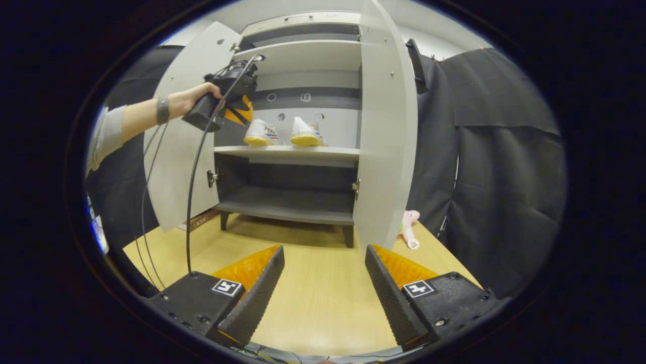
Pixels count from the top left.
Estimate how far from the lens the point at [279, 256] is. From where the picture was taken, the point at [279, 256] is about 0.131 m away.
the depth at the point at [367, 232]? Along the camera's viewing axis, the point at [367, 232] is 0.265 m out.
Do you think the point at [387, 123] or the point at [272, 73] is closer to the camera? Of the point at [272, 73] and the point at [387, 123], the one nearer the lens is the point at [387, 123].
